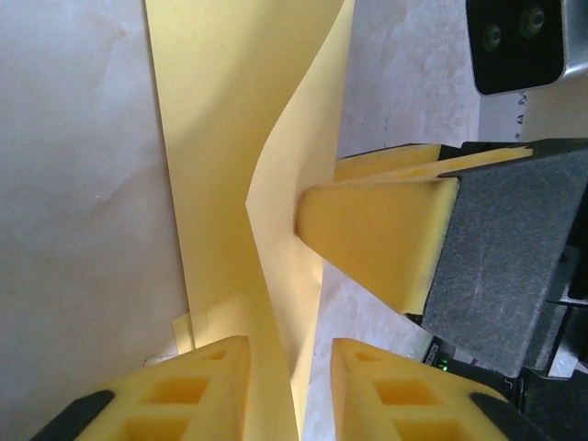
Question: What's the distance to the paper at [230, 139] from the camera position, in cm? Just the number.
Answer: 10.5

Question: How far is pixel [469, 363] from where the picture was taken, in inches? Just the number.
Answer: 14.1

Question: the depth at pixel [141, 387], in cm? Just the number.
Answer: 6.6

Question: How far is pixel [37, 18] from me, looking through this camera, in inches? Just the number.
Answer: 2.5

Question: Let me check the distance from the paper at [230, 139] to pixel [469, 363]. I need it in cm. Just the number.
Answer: 36.1

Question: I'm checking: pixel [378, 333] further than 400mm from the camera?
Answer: no

